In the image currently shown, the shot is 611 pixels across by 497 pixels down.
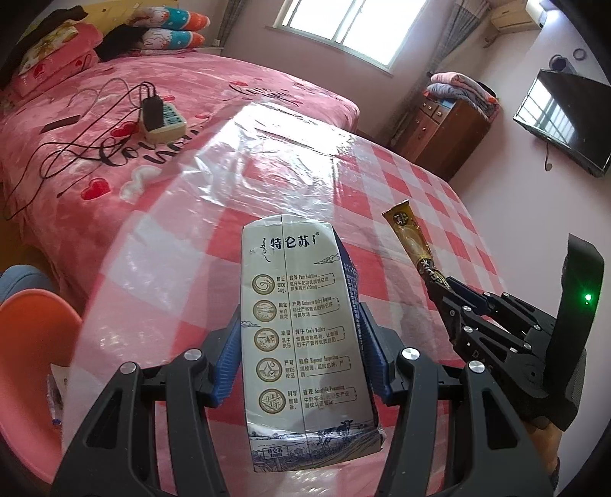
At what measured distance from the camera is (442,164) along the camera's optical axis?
1355 millimetres

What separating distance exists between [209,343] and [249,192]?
0.18 meters

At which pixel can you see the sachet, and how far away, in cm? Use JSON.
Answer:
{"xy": [409, 236], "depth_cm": 21.8}

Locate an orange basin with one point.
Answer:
[31,343]

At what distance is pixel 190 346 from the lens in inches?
4.83

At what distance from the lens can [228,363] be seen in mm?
80

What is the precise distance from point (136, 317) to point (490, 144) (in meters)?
1.73

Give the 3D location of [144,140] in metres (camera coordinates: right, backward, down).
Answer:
(-0.343, -0.383, -0.238)

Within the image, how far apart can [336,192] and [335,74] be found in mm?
2523

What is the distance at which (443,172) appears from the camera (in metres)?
1.39

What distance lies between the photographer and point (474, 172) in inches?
44.73

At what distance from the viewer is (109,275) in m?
0.10

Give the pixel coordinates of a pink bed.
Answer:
(114, 114)

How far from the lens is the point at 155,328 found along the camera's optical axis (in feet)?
0.38

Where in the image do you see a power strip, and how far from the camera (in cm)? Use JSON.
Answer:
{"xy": [168, 119], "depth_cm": 40.8}

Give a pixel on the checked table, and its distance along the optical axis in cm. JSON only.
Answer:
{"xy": [421, 199], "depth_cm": 39.7}

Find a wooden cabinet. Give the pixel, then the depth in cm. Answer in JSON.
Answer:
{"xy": [451, 125], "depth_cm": 115.2}

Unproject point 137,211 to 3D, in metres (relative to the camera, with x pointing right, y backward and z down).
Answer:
(-0.122, -0.141, -0.029)

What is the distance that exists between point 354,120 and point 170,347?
4.888ft

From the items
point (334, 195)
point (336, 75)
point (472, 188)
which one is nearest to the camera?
point (334, 195)

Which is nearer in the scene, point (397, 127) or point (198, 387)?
point (198, 387)

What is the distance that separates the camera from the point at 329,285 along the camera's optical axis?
0.11 meters

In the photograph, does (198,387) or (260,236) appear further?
(260,236)
